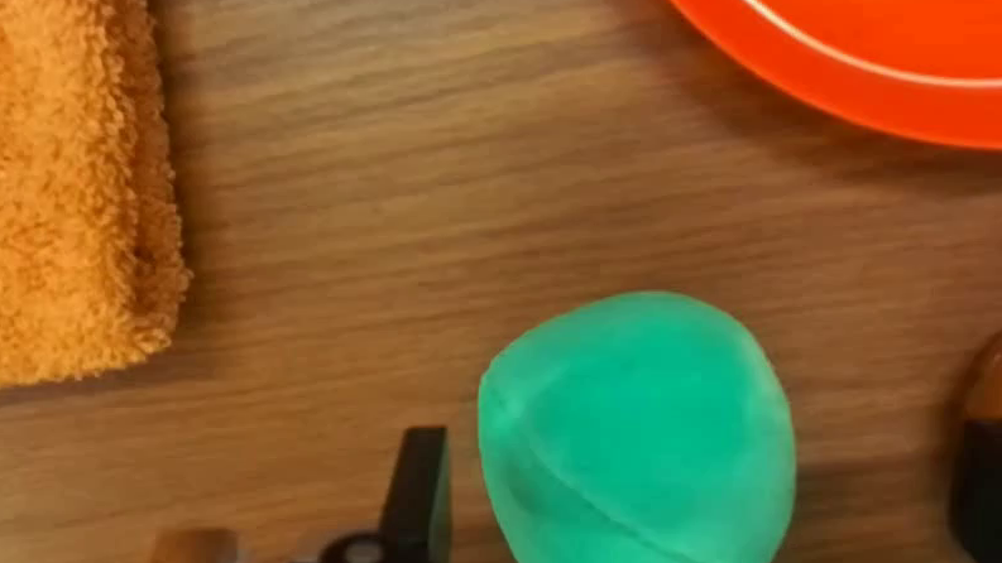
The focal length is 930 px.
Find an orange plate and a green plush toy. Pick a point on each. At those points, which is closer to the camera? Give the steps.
Orange plate: pixel (979, 24), depth ≈ 19.7 cm
Green plush toy: pixel (632, 399), depth ≈ 17.0 cm
Compare the depths: 17.0 < 19.7
Closer to the camera: green plush toy
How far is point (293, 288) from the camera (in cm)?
22.4
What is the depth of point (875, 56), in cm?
20.0
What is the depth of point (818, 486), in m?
0.224
